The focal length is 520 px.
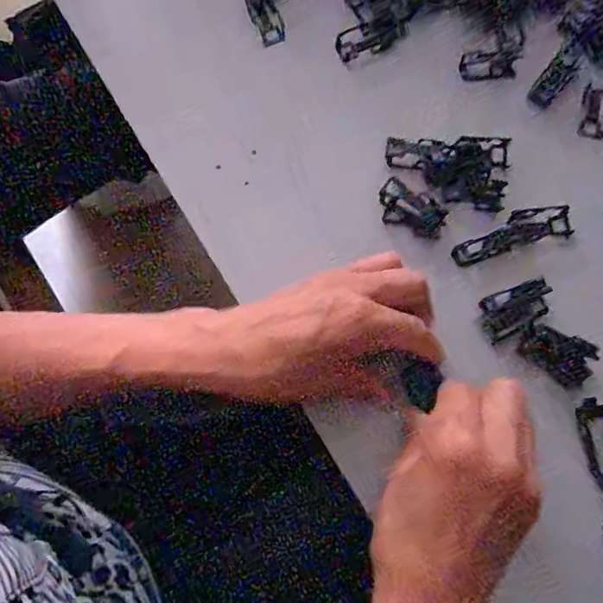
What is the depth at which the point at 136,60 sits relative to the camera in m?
0.876

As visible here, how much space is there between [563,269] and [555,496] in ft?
0.461

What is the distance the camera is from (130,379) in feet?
0.921

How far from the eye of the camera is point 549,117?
1.216 ft

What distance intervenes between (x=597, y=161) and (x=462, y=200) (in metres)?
0.098

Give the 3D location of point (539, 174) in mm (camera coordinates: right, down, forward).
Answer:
(162, -87, 357)

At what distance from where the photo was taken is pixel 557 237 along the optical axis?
13.49 inches

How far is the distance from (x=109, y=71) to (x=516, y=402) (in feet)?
2.933

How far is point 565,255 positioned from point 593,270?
0.064ft

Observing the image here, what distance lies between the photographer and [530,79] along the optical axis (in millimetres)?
377

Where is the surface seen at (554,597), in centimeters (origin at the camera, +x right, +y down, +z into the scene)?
(14.8, 17.3, 30.6)

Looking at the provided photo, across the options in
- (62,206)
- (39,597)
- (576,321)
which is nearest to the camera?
(39,597)

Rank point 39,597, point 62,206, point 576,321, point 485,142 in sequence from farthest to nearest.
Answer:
1. point 62,206
2. point 485,142
3. point 576,321
4. point 39,597

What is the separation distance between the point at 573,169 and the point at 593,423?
16.9cm

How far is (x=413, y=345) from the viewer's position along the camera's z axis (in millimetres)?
277

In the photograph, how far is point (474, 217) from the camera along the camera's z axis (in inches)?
13.79

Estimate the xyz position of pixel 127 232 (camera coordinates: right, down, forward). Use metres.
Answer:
(-0.228, -0.090, 0.686)

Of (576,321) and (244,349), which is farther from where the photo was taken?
(576,321)

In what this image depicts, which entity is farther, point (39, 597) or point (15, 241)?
point (15, 241)

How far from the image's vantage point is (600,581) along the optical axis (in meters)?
0.298

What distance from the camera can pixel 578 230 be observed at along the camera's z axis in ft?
1.128

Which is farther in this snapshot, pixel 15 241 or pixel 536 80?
pixel 15 241

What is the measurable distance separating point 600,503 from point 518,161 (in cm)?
22.2
